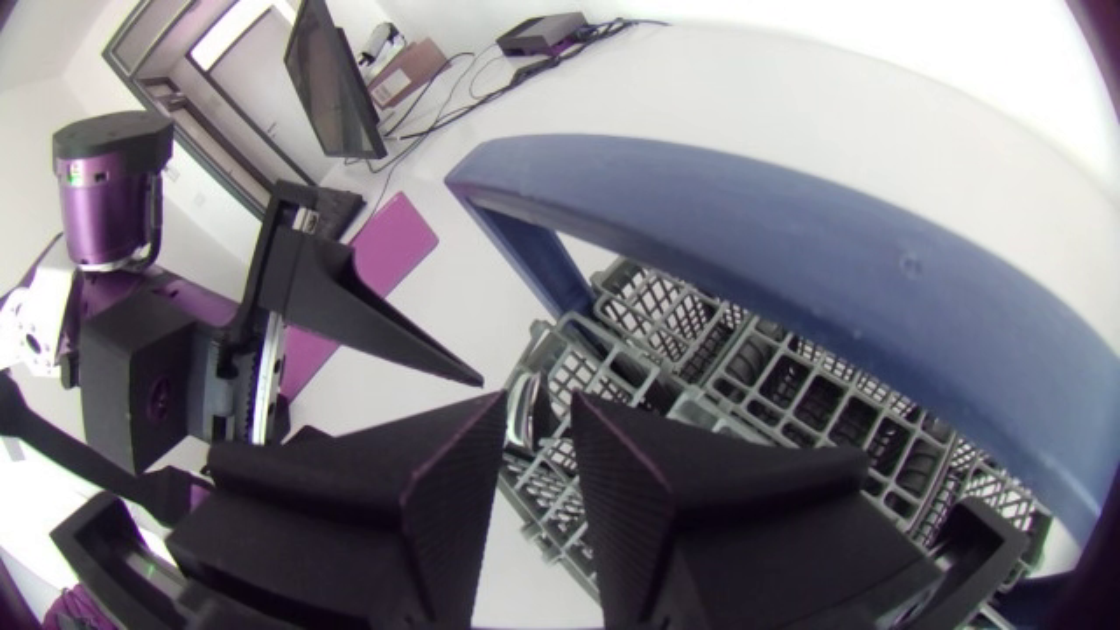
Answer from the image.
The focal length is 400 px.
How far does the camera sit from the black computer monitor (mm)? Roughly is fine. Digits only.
633
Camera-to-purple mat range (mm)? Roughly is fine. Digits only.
559
